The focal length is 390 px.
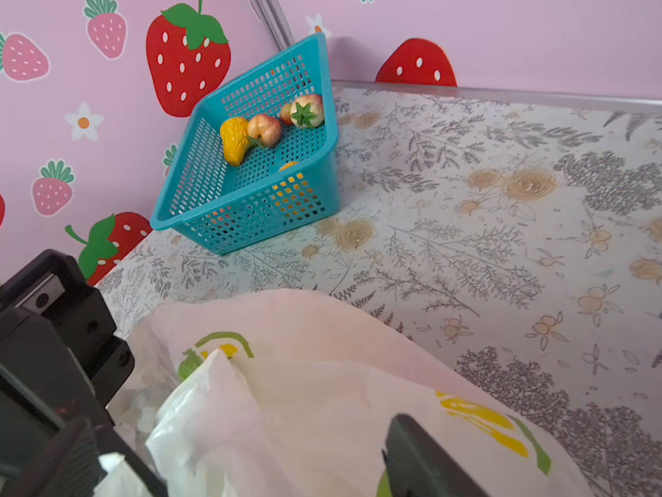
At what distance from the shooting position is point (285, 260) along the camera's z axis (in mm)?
490

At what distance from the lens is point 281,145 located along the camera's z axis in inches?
26.21

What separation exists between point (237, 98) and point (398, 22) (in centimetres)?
29.5

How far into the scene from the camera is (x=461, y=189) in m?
0.46

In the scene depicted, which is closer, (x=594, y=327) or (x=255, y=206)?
(x=594, y=327)

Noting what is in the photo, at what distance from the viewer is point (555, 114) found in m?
0.47

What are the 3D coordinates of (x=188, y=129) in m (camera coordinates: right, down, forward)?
(-0.250, -0.196, 0.629)

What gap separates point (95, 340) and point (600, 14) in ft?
1.70

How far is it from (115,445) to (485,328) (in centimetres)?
30.3

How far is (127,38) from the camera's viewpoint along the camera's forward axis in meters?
0.59

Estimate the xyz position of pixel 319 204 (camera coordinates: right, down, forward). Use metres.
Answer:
(-0.018, -0.051, 0.484)

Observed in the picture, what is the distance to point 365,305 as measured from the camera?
1.331 ft

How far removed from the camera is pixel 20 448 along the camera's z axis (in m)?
0.10

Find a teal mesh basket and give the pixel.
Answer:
(251, 216)

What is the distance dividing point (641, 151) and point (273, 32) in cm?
61.6

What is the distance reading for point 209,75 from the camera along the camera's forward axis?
0.71 meters

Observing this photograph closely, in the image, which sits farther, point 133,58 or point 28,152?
point 133,58

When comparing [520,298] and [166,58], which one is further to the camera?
[166,58]
